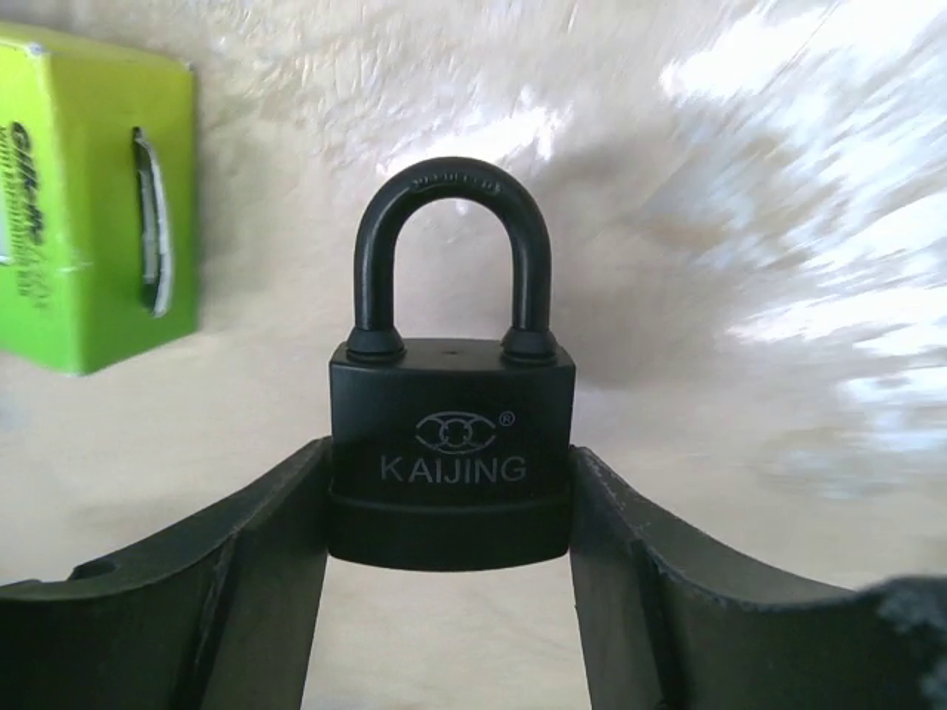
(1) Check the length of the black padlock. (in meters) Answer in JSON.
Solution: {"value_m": 0.084}
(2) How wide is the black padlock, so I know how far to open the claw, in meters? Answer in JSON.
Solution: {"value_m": 0.050}
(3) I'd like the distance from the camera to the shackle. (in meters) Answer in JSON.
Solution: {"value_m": 0.110}
